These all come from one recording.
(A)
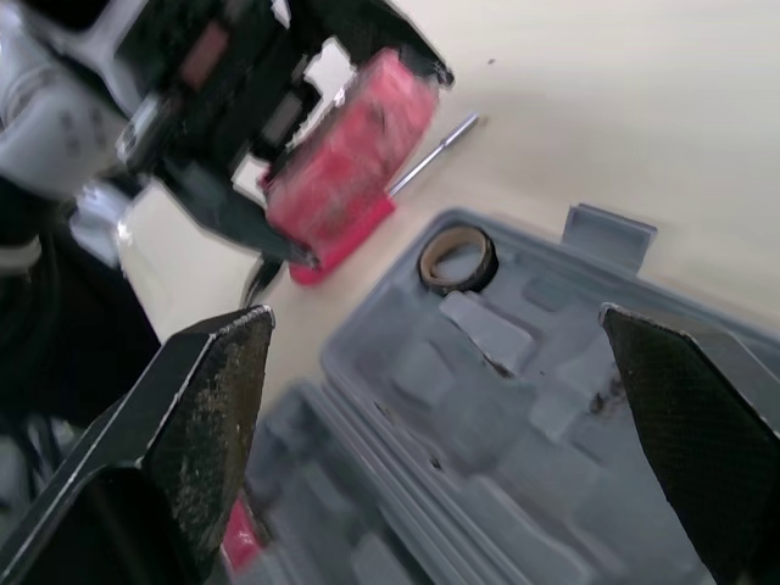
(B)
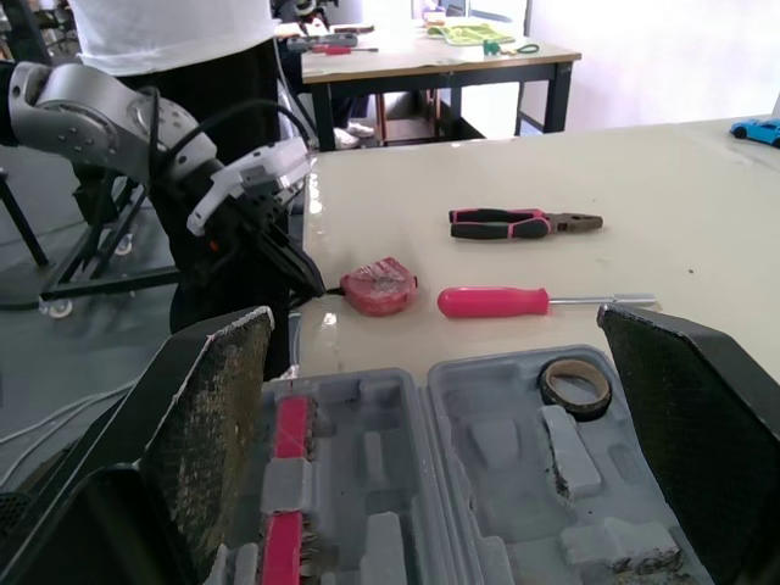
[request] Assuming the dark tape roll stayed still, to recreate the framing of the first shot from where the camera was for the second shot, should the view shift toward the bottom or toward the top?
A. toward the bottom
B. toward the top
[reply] A
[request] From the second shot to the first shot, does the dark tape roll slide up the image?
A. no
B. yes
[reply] B
